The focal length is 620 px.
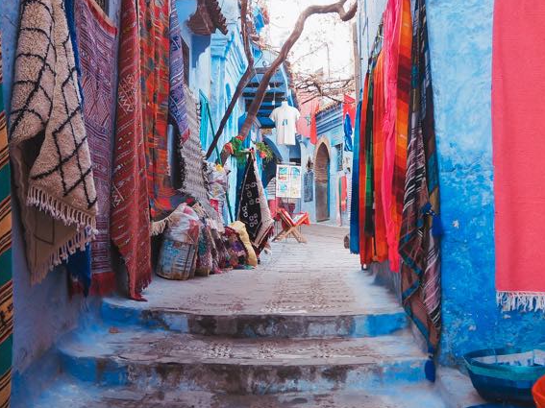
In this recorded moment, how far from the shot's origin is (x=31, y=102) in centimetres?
275

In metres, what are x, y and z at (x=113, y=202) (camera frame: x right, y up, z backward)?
(-1.30, 0.02, -4.99)

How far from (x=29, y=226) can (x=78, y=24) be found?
1.60m

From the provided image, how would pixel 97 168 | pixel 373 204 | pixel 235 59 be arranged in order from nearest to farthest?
pixel 97 168 < pixel 373 204 < pixel 235 59

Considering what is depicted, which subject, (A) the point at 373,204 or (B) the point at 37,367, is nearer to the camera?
(B) the point at 37,367

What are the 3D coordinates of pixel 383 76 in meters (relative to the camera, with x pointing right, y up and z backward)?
(0.91, 1.06, -5.16)

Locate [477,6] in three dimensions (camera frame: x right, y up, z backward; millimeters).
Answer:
(1233, 1204, -3814)

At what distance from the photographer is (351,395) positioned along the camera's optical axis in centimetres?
372

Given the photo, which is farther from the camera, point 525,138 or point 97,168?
point 97,168

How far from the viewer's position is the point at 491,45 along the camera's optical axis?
12.5ft

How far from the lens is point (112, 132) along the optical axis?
4.96 meters

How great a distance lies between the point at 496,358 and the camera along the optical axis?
3690mm

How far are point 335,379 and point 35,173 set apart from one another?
2112 mm

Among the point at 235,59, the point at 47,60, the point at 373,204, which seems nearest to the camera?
the point at 47,60

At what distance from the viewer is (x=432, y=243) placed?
379 cm

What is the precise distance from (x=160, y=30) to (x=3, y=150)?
14.1 feet

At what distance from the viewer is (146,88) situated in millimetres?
5886

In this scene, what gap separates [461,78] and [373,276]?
3890mm

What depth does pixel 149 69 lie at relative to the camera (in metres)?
6.01

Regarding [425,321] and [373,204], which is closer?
[425,321]

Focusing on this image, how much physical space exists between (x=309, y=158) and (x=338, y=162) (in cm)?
346

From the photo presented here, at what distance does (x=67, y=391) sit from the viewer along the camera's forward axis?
3527 mm

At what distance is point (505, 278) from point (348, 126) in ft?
57.5
